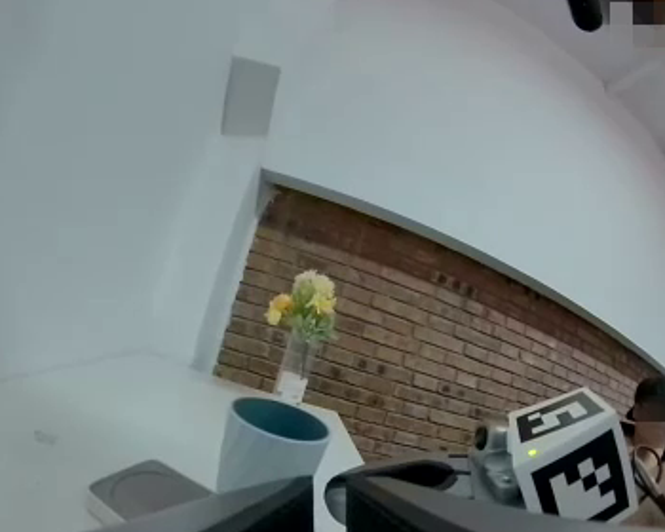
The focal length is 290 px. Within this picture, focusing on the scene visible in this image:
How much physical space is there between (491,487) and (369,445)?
97.2cm

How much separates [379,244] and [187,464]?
3.109ft

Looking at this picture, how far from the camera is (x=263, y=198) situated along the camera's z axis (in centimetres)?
103.4

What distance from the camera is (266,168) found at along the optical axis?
927mm

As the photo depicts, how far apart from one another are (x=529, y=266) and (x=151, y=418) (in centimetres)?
125.1

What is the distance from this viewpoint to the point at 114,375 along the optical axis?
1.520 feet

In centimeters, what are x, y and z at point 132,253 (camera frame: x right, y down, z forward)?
(-45.9, -5.0, 59.9)

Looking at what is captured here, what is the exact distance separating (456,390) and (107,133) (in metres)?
1.28

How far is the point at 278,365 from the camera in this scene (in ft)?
3.10

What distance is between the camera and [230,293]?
955mm

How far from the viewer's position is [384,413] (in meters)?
0.96

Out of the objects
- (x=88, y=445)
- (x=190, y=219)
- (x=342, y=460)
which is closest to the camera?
(x=88, y=445)

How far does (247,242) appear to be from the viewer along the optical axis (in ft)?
3.29

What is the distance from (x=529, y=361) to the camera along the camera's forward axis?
108.4 cm

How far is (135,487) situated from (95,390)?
29.1 centimetres

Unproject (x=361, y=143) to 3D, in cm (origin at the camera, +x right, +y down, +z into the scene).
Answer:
(9.8, -42.0, 99.0)

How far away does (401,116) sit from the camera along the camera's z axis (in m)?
1.04

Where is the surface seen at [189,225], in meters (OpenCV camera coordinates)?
(-0.411, -0.132, 0.804)

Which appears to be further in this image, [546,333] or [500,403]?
[546,333]

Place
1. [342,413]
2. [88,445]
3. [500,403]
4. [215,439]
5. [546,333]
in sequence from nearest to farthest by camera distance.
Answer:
[88,445] → [215,439] → [342,413] → [500,403] → [546,333]

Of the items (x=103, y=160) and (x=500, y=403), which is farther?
(x=500, y=403)

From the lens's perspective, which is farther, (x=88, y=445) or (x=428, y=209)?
(x=428, y=209)

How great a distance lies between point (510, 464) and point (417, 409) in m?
0.98
